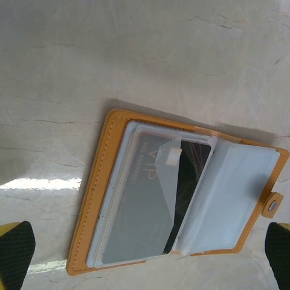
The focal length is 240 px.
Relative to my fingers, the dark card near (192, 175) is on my right.
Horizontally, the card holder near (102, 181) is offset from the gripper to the left.
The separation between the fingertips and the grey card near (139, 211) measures 5.1 cm.
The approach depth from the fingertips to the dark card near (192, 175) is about 6.2 cm.
